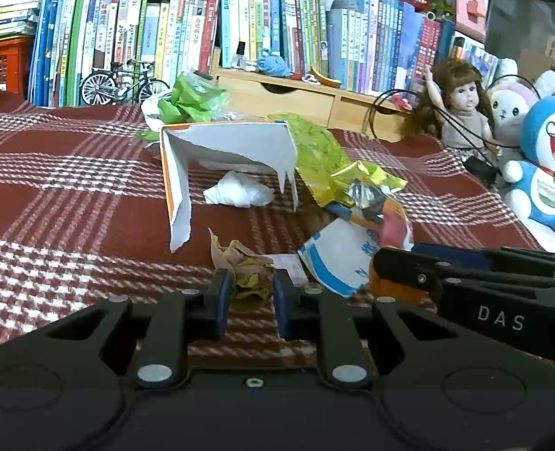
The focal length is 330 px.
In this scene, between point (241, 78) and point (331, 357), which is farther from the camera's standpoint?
point (241, 78)

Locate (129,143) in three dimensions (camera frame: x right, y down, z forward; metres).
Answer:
(-0.186, -0.101, 0.379)

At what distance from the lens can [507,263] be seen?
168mm

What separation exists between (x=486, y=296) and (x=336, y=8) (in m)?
0.656

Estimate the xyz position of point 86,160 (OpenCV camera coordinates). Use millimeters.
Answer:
(-211, -69, 318)

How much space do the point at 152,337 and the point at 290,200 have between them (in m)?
0.274

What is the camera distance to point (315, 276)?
0.244 metres

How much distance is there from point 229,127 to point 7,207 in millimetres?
211

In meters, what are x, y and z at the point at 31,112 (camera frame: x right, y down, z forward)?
(-0.407, -0.181, 0.417)

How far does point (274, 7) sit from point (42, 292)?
2.102 feet

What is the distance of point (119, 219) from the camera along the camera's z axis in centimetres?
25.1

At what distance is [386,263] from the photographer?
7.21 inches

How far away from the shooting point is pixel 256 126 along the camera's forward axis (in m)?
0.203

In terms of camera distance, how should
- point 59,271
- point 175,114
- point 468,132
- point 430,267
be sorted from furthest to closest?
point 468,132 > point 175,114 > point 59,271 > point 430,267

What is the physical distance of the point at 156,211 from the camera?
0.895 feet

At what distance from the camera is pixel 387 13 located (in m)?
0.578

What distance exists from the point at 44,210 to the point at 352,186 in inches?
10.82

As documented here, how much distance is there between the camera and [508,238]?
1.246 feet

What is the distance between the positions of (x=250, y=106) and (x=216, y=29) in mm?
171

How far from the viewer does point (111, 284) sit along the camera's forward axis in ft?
0.630

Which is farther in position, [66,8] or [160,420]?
[66,8]

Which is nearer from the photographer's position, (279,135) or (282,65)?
(279,135)

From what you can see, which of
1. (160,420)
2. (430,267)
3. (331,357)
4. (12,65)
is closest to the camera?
(160,420)
